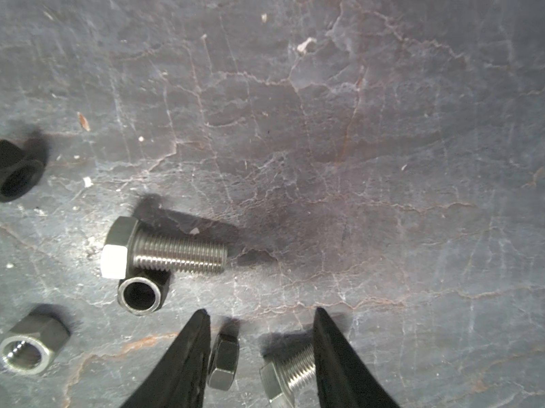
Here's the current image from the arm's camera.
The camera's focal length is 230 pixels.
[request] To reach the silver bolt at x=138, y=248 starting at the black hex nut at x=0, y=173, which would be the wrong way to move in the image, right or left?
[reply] left
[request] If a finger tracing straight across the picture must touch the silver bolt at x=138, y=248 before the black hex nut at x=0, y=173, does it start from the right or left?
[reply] right
